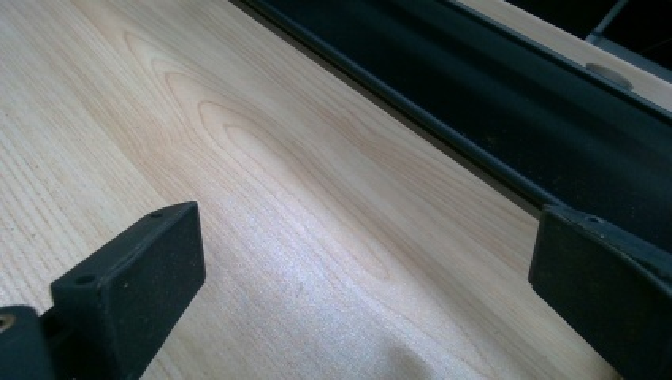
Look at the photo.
is the spot at pixel (515,127) nearer to camera compared to the spot at pixel (606,246) -> No
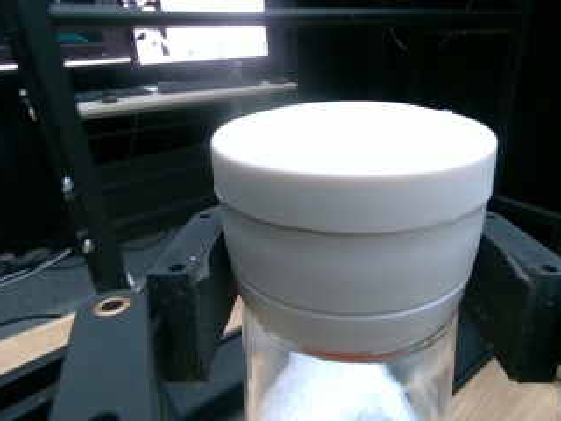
is the spot at pixel (23,120) nearer to camera compared to the spot at pixel (137,325) -> No
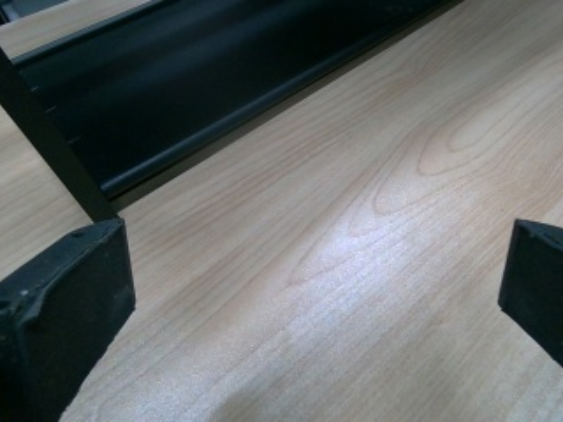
is the spot at pixel (116,229) nearer to camera compared to the spot at pixel (204,257) -> Yes
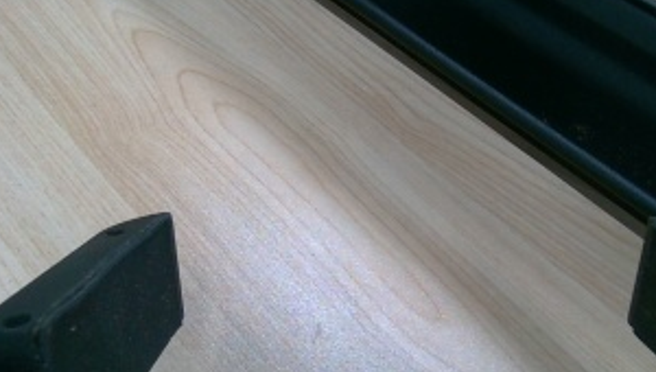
is the spot at pixel (25,272) nearer to camera compared to the spot at pixel (272,219) -> Yes
